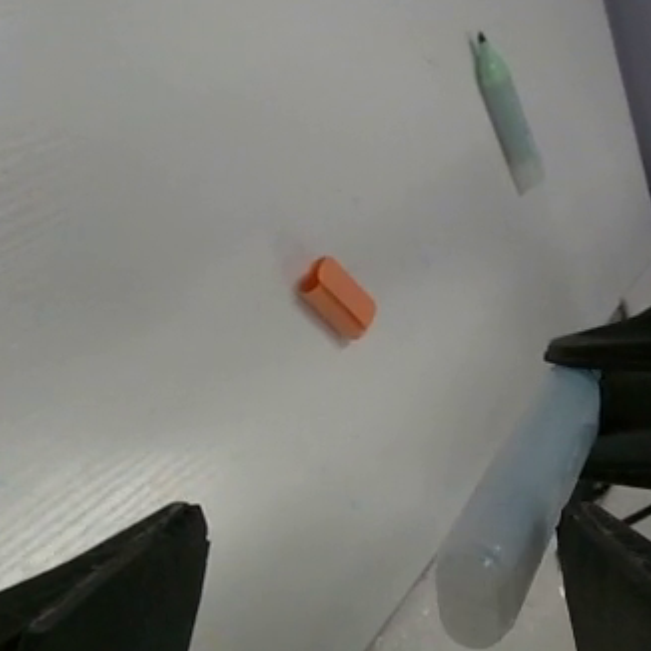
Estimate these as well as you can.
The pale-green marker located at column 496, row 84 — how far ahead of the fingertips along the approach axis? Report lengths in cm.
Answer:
40.9 centimetres
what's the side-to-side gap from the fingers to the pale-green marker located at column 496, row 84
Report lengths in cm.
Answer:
right by 6.2 centimetres
